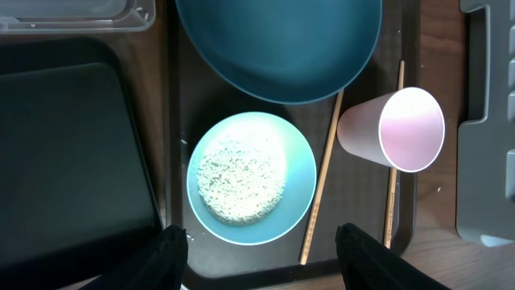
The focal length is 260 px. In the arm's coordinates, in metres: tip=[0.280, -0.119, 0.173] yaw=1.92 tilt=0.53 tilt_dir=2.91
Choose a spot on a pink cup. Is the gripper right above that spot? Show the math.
Pink cup: pixel (390, 131)
Going straight down, the gripper lands at: (205, 176)
Offset right in the picture ~ 0.197 m
Offset up in the picture ~ 0.047 m
Picture right, in the arm's axes = (cos(yaw), sin(yaw)) = (cos(1.92), sin(1.92)) = (-0.342, 0.940)
Picture up, in the arm's axes = (-sin(yaw), cos(yaw)) = (-0.940, -0.342)
Move = offset right * picture right + offset up * picture up = 0.197 * (-0.342, 0.940) + 0.047 * (-0.940, -0.342) = (-0.112, 0.169) m
Goal = tip + move = (0.280, -0.119) + (-0.112, 0.169) = (0.168, 0.050) m
Distance to move = sqrt((-0.112)**2 + 0.169**2) = 0.203 m
Lined up (within 0.02 m)? 0.203 >= 0.02, so no
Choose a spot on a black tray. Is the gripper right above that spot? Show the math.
Black tray: pixel (231, 266)
Going straight down, the gripper lands at: (205, 176)
Offset right in the picture ~ 0.029 m
Offset up in the picture ~ -0.099 m
Picture right, in the arm's axes = (cos(yaw), sin(yaw)) = (cos(1.92), sin(1.92)) = (-0.342, 0.940)
Picture up, in the arm's axes = (-sin(yaw), cos(yaw)) = (-0.940, -0.342)
Move = offset right * picture right + offset up * picture up = 0.029 * (-0.342, 0.940) + (-0.099) * (-0.940, -0.342) = (0.083, 0.061) m
Goal = tip + move = (0.280, -0.119) + (0.083, 0.061) = (0.363, -0.058) m
Distance to move = sqrt(0.083**2 + 0.061**2) = 0.103 m
Lined up (within 0.02 m)? 0.103 >= 0.02, so no
